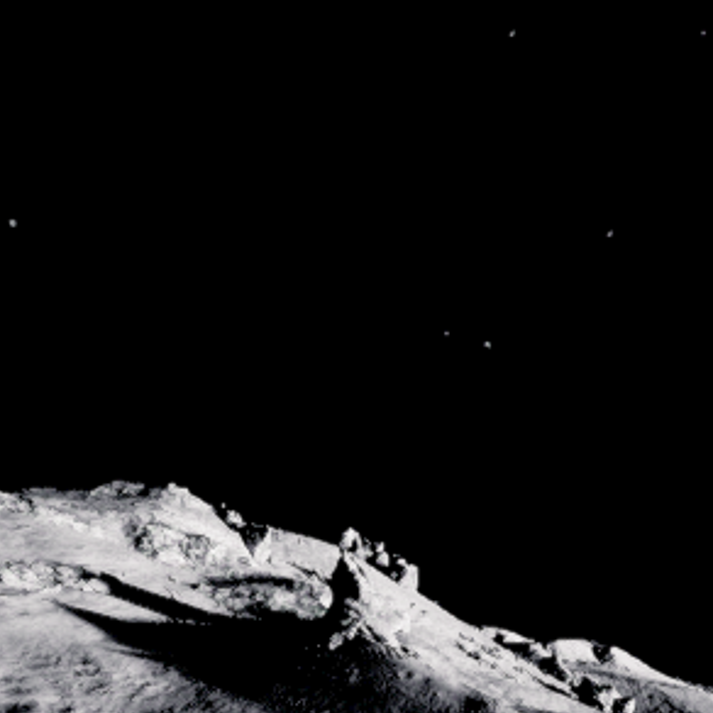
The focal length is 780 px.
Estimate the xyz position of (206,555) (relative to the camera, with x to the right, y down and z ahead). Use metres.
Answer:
(-9.18, 12.43, 45.10)

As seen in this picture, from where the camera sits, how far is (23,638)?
2410cm

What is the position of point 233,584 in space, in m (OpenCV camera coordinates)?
(-7.03, 13.22, 41.89)

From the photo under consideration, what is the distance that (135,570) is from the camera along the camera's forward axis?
39439 mm

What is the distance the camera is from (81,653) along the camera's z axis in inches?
963

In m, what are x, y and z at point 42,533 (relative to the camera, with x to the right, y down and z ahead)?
(-17.21, 9.97, 40.06)

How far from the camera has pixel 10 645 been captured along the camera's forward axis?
907 inches

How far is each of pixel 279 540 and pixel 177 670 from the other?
130ft

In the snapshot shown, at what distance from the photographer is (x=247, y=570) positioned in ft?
152

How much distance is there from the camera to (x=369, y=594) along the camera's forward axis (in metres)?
33.4

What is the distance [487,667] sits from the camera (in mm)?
51657

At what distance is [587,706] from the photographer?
35.4m

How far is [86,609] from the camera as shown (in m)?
29.9
